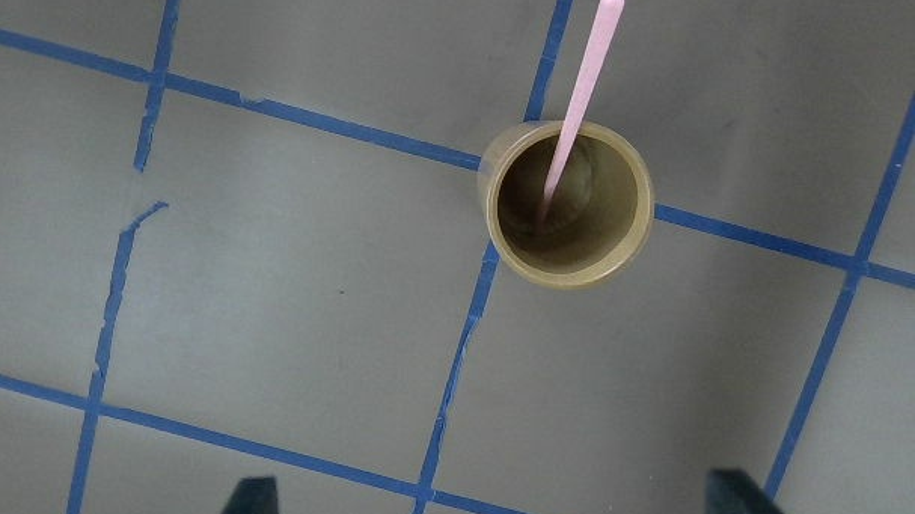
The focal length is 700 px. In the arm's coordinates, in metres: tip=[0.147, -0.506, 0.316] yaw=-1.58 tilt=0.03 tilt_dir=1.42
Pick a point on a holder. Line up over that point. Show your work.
Holder: at (569, 213)
Where the gripper would land: (466, 270)
Error right in the image ~ 0.067 m
Error up in the image ~ 0.039 m
Image right, in the arm's axes = (cos(yaw), sin(yaw)) = (cos(-1.58), sin(-1.58)) = (-0.009, -1.000)
Image up, in the arm's axes = (-sin(yaw), cos(yaw)) = (1.000, -0.009)
Move = error right * image right + error up * image up = 0.067 * (-0.009, -1.000) + 0.039 * (1.000, -0.009) = (0.038, -0.067) m
Goal = tip + move = (0.147, -0.506) + (0.038, -0.067) = (0.185, -0.573) m
Length of the move = sqrt(0.038**2 + (-0.067)**2) = 0.077 m
Lined up already (within 0.02 m)? 0.077 >= 0.02, so no
